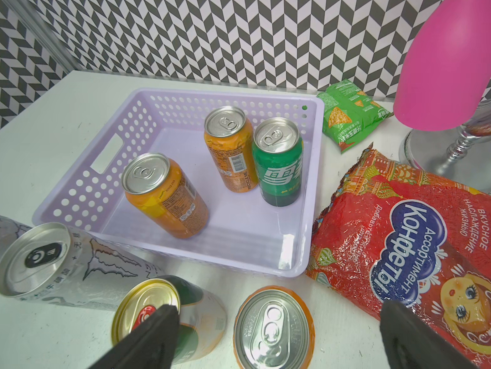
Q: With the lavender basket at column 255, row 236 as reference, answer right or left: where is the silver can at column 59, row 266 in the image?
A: left
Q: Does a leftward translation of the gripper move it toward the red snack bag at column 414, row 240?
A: no
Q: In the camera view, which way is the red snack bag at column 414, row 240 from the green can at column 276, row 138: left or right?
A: right
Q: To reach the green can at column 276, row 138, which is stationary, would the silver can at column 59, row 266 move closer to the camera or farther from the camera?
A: farther
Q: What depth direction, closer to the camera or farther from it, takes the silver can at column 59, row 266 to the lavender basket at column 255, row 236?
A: farther
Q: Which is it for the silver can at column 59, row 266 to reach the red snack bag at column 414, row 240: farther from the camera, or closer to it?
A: farther
